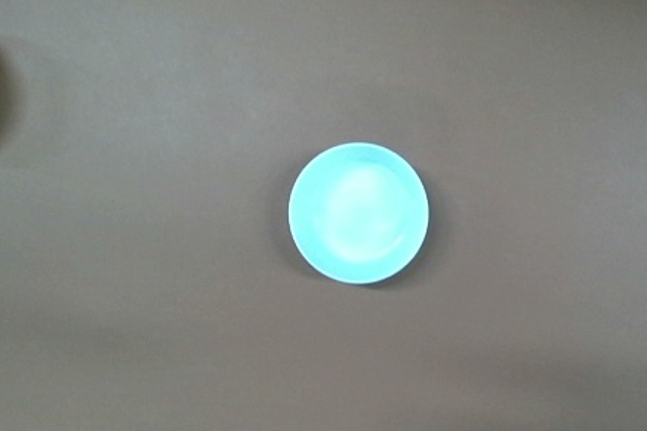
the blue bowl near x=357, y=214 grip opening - 12 cm
